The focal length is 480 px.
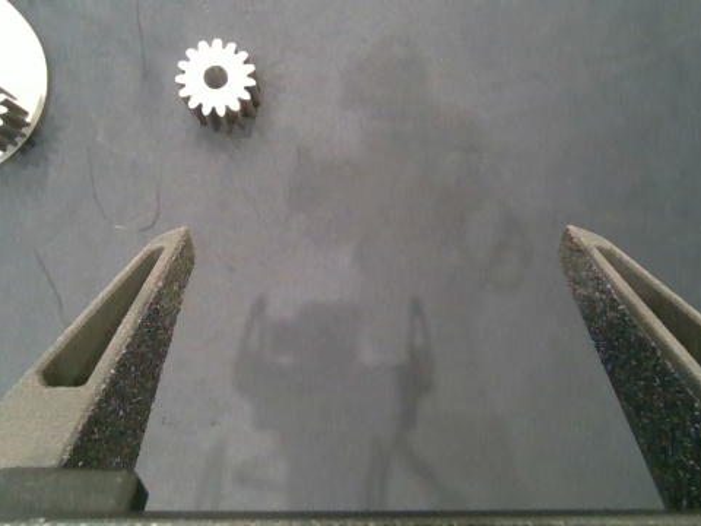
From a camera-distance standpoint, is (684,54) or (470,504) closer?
(470,504)

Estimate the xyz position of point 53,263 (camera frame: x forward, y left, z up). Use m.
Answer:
(0.307, 0.199, -0.001)

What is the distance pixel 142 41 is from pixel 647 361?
0.349 m

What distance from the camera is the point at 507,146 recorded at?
338 millimetres

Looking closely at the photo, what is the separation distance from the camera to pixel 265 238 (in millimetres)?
321

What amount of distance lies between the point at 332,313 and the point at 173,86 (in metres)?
0.190

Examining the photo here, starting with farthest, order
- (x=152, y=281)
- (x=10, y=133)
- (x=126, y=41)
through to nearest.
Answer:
(x=126, y=41)
(x=10, y=133)
(x=152, y=281)

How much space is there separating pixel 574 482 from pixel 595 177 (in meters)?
0.213

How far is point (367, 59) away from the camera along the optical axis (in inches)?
13.13

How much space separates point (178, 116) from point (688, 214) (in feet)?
1.203

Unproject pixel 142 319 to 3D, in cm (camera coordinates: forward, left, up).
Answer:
(9.1, 4.1, -1.1)

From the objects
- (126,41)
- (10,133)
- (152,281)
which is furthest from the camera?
(126,41)

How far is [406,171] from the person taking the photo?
33.1cm

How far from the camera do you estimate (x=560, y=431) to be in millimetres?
329

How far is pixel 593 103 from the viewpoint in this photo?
13.61 inches

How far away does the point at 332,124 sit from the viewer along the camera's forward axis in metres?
0.329

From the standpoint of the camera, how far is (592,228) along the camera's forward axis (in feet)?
1.116

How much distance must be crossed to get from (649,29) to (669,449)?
0.373 metres

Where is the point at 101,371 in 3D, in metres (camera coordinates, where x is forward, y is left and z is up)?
(0.078, 0.042, -0.018)

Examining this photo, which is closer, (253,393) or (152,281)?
(152,281)

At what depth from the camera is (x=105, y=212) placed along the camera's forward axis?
1.023 ft

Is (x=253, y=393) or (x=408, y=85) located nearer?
(x=253, y=393)

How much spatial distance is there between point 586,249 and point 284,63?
0.273m
